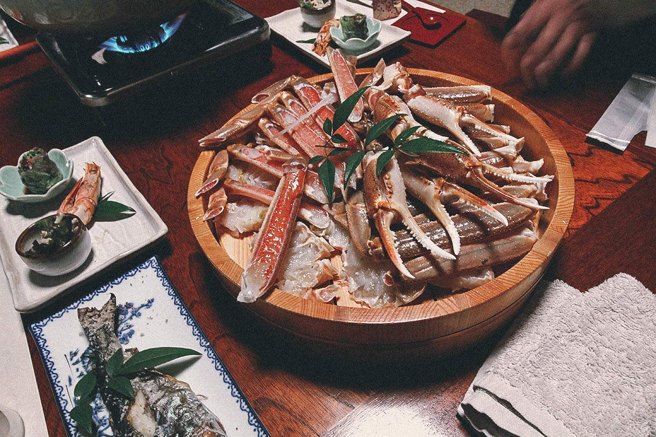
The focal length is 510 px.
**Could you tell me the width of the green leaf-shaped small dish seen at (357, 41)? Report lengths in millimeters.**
65

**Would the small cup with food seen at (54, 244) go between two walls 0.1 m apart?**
Yes

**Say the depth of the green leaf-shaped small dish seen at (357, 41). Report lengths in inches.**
27.9

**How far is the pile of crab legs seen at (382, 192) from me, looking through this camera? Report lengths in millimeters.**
399

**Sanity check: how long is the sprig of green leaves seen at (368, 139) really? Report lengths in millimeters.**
123

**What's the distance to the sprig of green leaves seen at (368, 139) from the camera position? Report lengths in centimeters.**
40.9

